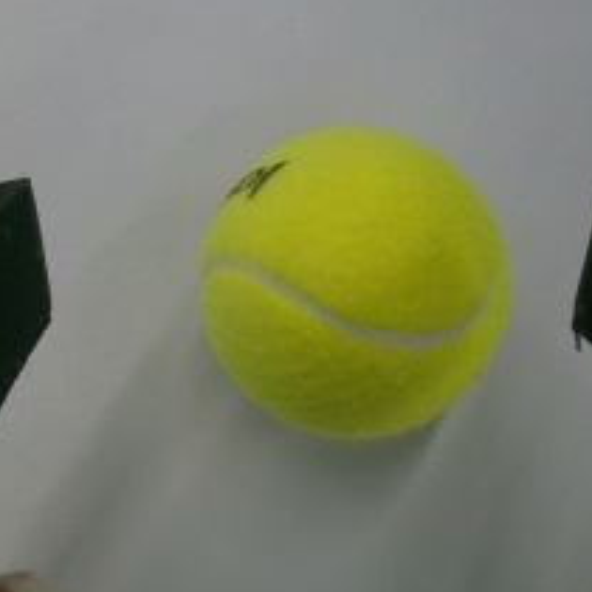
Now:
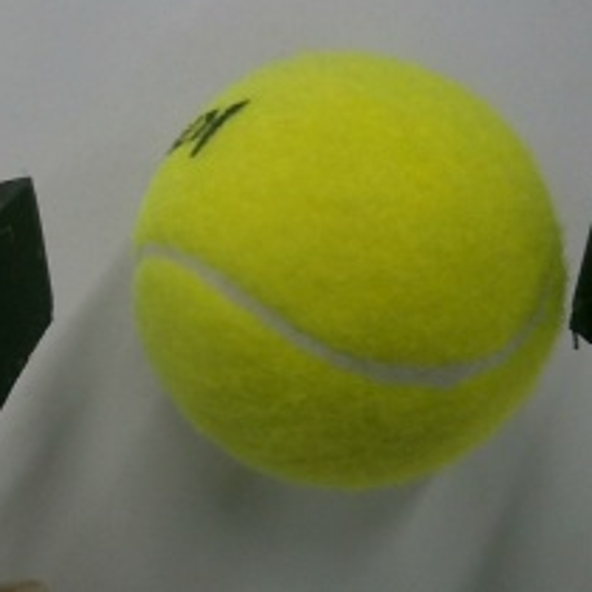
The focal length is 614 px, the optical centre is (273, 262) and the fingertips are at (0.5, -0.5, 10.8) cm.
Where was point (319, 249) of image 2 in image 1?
[336, 256]
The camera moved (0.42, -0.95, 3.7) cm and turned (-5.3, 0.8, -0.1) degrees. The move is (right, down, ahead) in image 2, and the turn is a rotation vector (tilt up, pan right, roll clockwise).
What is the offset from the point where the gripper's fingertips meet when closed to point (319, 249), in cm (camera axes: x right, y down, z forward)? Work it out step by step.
In image 1: (336, 256)
Lens distortion: small
Corrected for the turn = (336, 256) rotated by (5.3, -0.8, 0.1) degrees = (328, 199)
Disparity in y = 199 − 249 = -50 px
Pixels from centre = 199 − 262 = -63 px
Depth = (focal length × move down − pixels from centre × move ahead) / disparity = (614 × (-0.95) − (-63) × 3.7) / (-50) = (-583.3 − (-233.1)) / (-50) = -350.2 / (-50) = 7.0 cm
Right of the camera = (x − centre x) × depth / focal length = (319 − 273) × 7.0 / 614 = 0.5 cm
Down from the camera = (y − centre y) × depth / focal length = (249 − 262) × 7.0 / 614 = -0.1 cm
From the fingertips = (right, down, depth) − fingertips = (0.5, -0.1, 7.0) − (0.5, -0.5, 10.8) = (0.0, 0.4, -3.8) cm
Between the fingers? maybe
